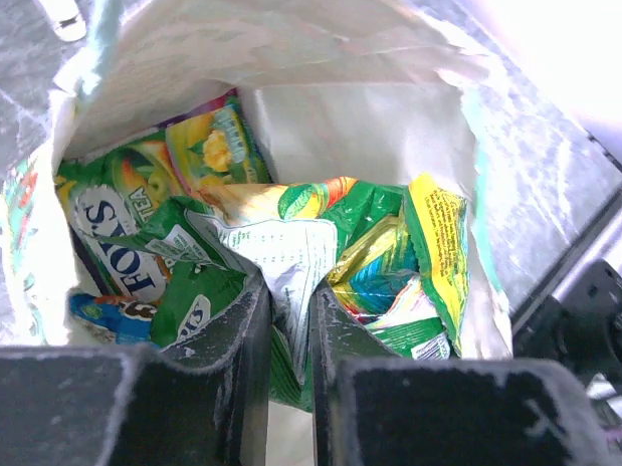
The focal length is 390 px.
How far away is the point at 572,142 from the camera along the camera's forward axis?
1.645 feet

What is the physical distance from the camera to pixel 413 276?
0.149 meters

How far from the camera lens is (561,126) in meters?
0.506

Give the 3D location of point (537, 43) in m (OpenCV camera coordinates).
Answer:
(0.307, -0.257, 0.529)

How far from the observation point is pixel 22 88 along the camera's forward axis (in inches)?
14.51

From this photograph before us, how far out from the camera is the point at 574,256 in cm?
44.6

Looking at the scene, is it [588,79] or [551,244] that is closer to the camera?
[551,244]

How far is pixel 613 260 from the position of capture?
1.492 ft

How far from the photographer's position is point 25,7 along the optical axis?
395 mm

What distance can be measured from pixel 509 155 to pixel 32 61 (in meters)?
0.524

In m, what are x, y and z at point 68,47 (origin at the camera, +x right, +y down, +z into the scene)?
(-0.244, -0.186, 0.392)

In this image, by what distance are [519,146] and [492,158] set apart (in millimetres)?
46

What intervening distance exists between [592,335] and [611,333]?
16 mm

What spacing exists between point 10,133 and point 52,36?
0.374ft

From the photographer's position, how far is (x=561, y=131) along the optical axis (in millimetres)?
503

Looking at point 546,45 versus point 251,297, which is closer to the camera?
point 251,297

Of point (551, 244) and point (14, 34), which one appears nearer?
point (14, 34)
